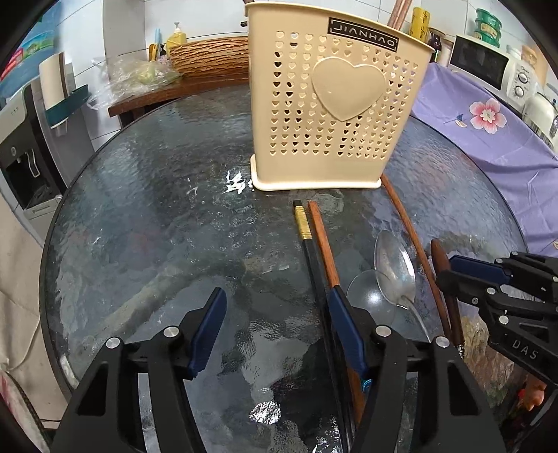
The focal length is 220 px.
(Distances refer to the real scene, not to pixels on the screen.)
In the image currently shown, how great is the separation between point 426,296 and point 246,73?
755 millimetres

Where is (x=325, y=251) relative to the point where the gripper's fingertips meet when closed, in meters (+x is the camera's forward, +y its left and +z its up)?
(0.018, -0.034, 0.023)

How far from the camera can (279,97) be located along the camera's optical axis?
12.3 cm

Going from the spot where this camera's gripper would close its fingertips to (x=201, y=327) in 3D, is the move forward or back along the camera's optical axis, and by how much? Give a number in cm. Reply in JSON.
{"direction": "back", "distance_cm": 5.1}

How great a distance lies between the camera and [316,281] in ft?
0.45

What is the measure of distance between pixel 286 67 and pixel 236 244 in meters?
0.13

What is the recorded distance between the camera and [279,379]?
10.1 cm

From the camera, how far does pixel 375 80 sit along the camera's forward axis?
11.1 centimetres

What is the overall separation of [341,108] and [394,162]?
0.16m

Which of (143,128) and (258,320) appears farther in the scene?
(143,128)

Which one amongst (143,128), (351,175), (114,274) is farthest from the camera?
(143,128)

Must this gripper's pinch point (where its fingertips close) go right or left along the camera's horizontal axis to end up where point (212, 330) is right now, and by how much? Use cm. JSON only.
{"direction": "left", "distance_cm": 3.1}

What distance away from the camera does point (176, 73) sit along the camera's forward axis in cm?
51.9

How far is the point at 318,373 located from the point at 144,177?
0.821 feet

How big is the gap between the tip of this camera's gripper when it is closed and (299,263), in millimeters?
27

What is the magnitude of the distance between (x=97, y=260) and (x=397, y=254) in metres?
0.25

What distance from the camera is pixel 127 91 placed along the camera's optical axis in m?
0.46

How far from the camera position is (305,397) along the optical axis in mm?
94

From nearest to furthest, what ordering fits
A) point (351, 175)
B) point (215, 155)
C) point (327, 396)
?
point (327, 396)
point (351, 175)
point (215, 155)

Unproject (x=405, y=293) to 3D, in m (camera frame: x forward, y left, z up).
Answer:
(0.133, -0.092, -0.043)

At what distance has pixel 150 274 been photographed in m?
0.14

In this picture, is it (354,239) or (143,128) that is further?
(143,128)

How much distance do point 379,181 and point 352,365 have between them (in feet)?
0.61

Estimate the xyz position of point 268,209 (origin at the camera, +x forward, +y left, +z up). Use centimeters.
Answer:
(17.9, 0.8, 2.1)

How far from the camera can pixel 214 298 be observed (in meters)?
0.10

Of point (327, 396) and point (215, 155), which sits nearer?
point (327, 396)

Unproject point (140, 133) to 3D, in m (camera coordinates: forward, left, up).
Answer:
(0.281, 0.237, 0.173)
